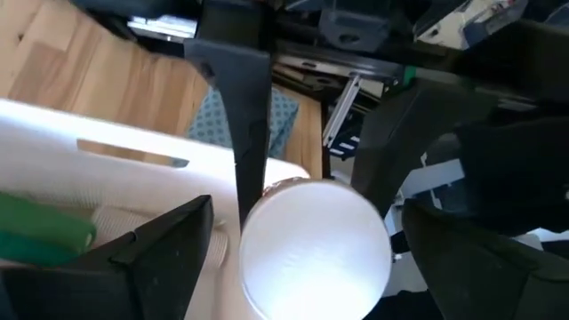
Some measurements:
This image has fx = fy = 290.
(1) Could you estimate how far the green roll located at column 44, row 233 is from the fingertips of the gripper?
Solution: ~30.1 cm
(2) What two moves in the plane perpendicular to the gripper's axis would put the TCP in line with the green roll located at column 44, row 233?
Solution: left 24.6 cm, then down 10.4 cm
